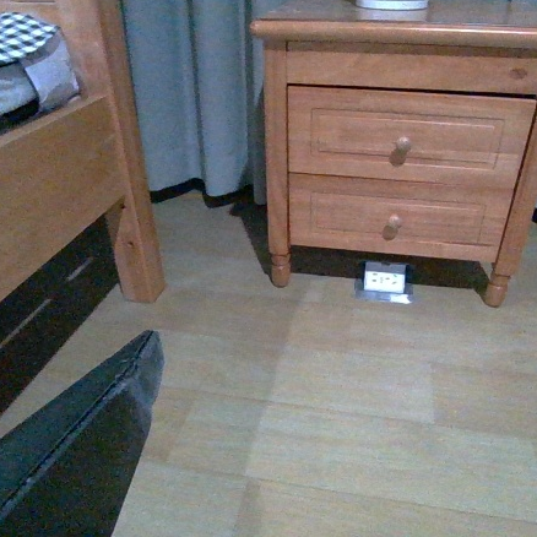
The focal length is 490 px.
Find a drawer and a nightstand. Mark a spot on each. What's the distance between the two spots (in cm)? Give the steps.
Drawer: pixel (356, 133), depth: about 79.6 cm
Nightstand: pixel (411, 120), depth: about 76.9 cm
Gap in the image plane: about 8.5 cm
Depth gap = 79.6 - 76.9 = 2.7 cm
Straight-line distance = sqrt(gap in the image plane^2 + depth gap^2) = sqrt(8.5^2 + 2.7^2) = 8.9 cm
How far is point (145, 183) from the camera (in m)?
0.810
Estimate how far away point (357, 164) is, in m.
0.825
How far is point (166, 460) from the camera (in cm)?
65.4
